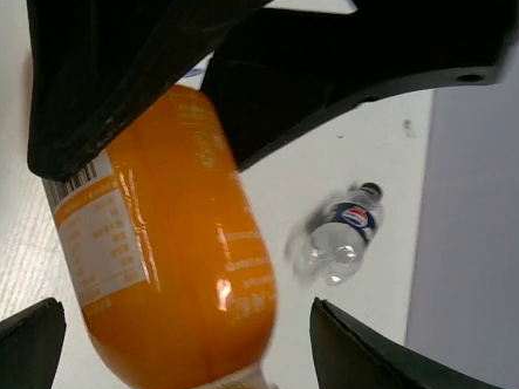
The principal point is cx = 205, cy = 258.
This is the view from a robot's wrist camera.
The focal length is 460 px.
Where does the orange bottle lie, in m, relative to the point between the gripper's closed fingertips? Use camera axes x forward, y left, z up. (-0.028, 0.004, 0.020)
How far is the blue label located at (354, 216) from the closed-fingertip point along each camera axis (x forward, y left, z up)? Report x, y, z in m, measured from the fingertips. (0.349, -0.168, 0.063)
